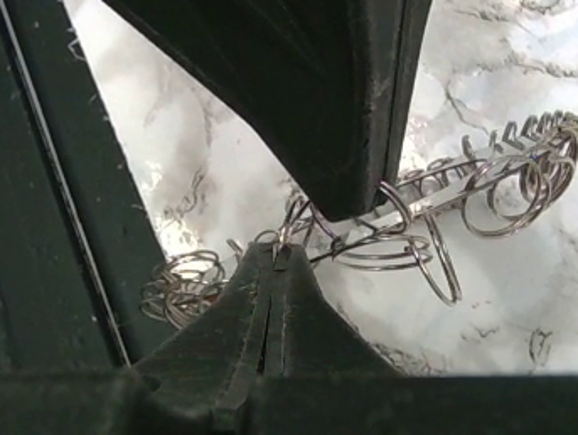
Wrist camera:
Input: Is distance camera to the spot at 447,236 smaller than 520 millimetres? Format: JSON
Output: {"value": true}
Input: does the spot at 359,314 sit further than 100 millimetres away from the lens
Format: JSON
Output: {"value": true}
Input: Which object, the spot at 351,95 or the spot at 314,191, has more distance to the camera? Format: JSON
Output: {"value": "spot at 314,191"}
